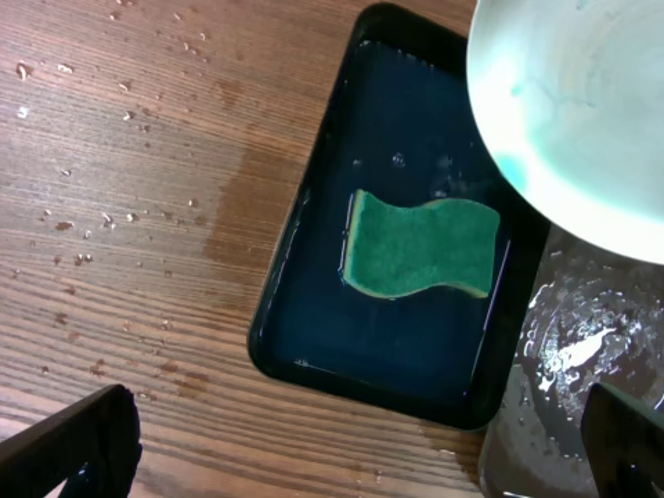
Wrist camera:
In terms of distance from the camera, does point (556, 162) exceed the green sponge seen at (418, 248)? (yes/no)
No
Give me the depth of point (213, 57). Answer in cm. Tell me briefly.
About 33.0 centimetres from the camera.
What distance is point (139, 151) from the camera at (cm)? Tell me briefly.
Somewhere near 32.0 centimetres.
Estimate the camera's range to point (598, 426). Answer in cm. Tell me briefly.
8.5 centimetres or so.
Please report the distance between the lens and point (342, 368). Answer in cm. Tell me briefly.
I'd estimate 33.5 centimetres.
